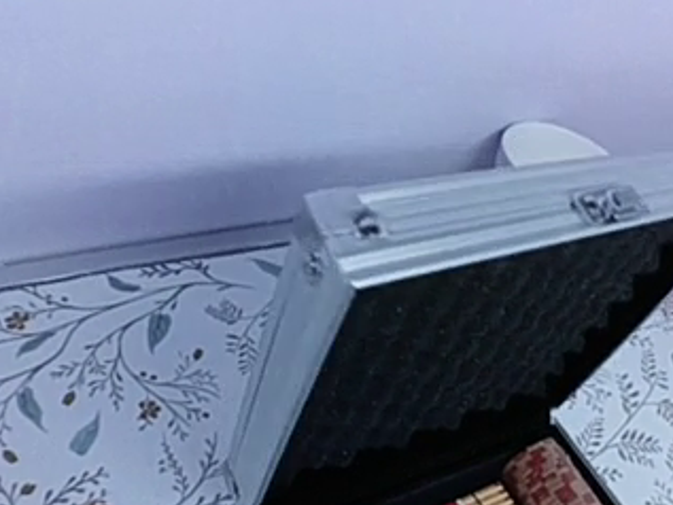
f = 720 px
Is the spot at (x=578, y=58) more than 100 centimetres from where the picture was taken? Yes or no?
No.
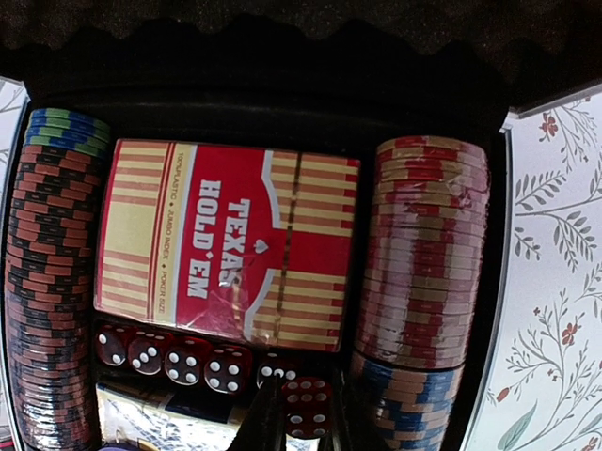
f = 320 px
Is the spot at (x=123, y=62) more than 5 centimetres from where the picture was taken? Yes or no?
Yes.
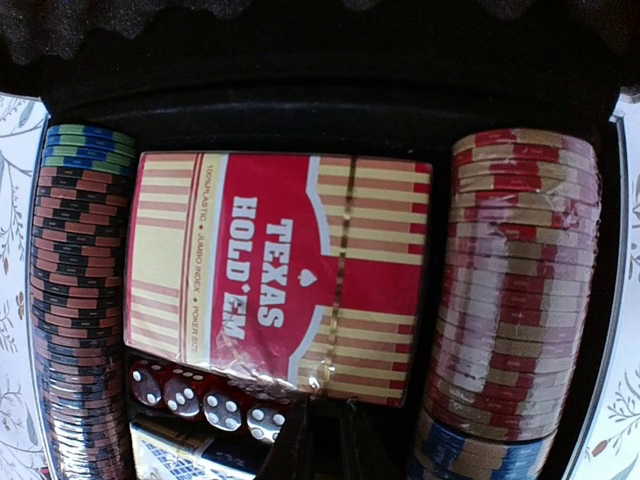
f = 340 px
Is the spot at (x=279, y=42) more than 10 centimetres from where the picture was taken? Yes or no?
No.
